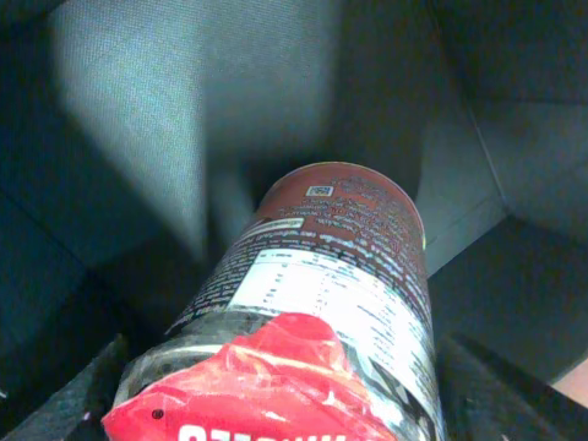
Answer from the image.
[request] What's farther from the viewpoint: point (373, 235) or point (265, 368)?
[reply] point (373, 235)
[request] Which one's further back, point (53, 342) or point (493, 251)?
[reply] point (493, 251)
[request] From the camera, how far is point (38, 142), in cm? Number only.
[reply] 13.4
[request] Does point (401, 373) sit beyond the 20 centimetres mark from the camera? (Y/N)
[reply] N
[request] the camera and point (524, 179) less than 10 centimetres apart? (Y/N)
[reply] N
